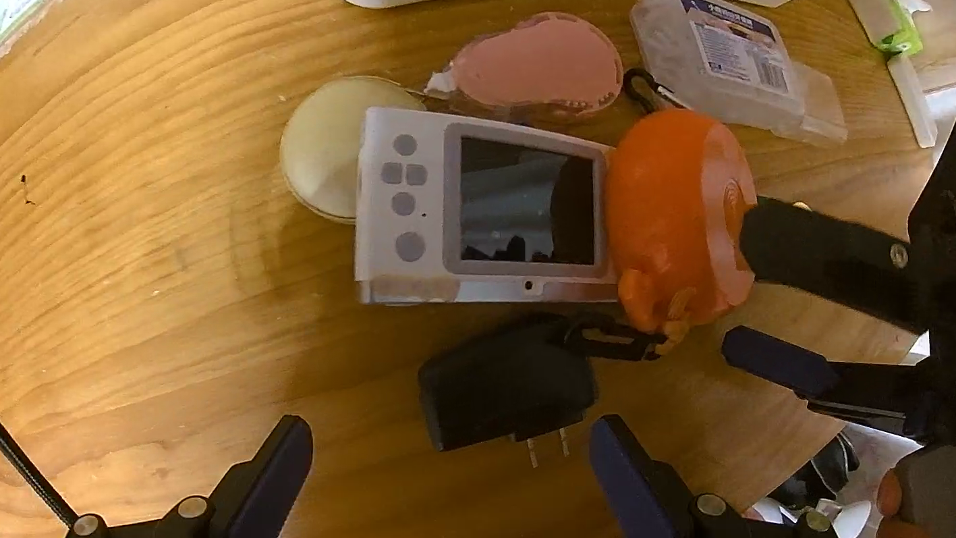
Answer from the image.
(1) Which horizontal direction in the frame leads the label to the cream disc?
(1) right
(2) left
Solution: (2)
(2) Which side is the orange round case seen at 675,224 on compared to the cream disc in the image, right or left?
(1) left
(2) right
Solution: (2)
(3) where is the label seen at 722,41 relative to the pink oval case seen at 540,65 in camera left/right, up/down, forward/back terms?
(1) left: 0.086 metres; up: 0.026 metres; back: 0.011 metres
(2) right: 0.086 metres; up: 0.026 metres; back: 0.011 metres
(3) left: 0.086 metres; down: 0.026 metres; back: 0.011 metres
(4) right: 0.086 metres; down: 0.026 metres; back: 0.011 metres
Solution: (2)
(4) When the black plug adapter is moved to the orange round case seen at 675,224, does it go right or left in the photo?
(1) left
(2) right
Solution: (2)
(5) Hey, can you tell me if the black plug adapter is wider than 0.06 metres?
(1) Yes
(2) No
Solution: (2)
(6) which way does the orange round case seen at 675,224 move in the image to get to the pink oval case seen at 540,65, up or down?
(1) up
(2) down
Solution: (1)
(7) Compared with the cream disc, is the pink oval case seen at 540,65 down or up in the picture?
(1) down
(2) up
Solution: (2)
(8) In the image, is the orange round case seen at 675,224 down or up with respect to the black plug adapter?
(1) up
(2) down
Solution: (1)
